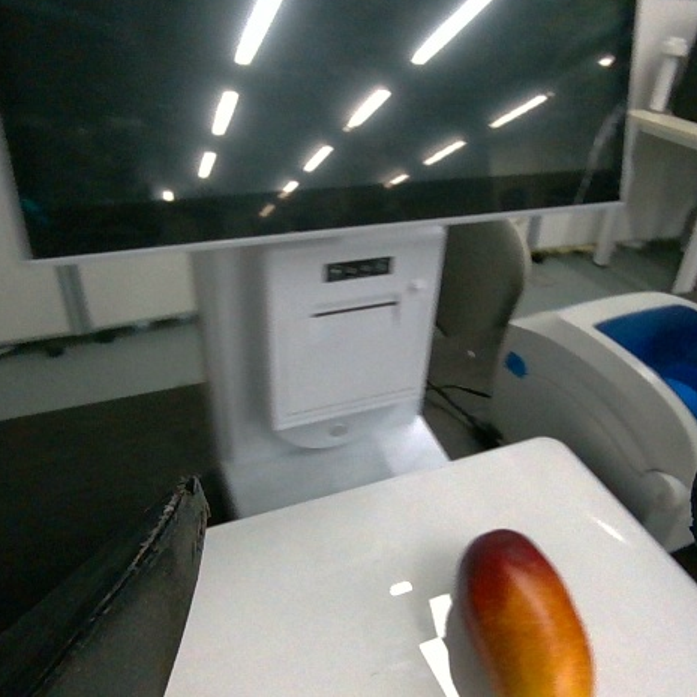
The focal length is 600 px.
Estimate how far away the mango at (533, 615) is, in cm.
32.7
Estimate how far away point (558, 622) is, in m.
0.313
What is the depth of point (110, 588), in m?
0.073
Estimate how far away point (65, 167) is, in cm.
28.1
